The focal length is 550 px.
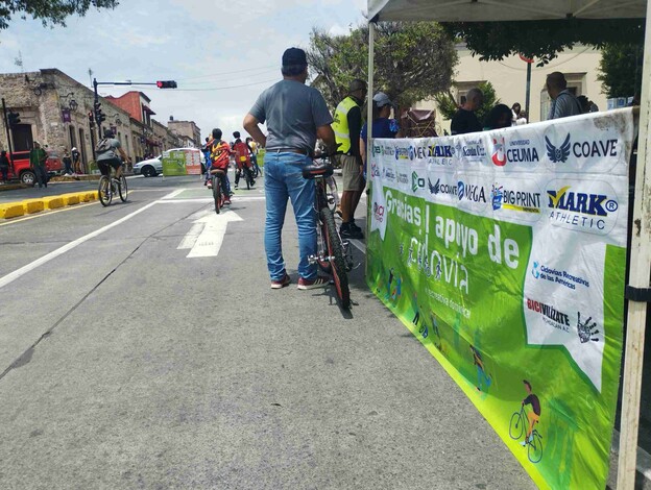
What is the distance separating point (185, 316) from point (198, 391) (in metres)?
1.45

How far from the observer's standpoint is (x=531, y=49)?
8.92 metres

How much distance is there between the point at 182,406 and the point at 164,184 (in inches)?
862

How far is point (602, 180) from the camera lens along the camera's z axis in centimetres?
189

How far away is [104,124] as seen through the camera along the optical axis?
2073 inches

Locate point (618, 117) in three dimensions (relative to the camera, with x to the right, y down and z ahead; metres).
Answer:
(0.97, -0.42, 1.81)

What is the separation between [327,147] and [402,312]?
184cm

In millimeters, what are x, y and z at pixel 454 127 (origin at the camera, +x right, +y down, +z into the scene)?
(1643, -1497, 6977)

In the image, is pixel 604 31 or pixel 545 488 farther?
pixel 604 31

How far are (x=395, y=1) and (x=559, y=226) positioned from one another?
3.49 metres

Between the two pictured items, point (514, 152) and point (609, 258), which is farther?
point (514, 152)

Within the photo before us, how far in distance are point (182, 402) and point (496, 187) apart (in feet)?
6.42

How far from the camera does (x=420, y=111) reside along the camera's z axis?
1063 inches

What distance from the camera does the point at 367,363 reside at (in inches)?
133

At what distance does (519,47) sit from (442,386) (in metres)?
7.67

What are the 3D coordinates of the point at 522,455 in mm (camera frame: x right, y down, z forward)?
(824, 881, 2293)

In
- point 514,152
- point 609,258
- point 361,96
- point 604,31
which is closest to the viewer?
point 609,258

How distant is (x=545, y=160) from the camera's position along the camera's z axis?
2205 mm

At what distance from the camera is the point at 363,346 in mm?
3678

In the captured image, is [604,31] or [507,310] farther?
[604,31]

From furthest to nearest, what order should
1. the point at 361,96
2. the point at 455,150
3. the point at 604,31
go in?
1. the point at 604,31
2. the point at 361,96
3. the point at 455,150

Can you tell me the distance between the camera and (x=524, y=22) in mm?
8258

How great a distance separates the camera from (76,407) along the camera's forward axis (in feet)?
9.52
